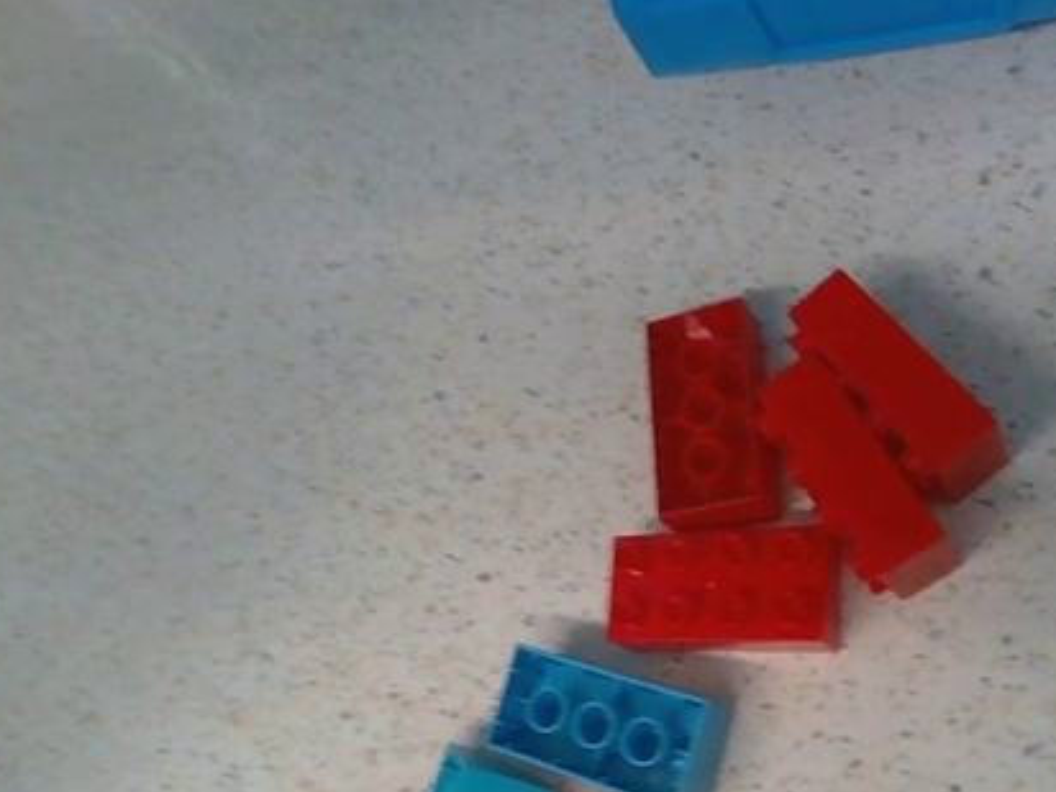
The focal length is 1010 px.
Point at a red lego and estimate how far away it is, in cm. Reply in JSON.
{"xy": [716, 465], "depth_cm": 29.0}
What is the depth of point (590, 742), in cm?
28.3
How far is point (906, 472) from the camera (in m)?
0.26
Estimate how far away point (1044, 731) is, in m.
0.25
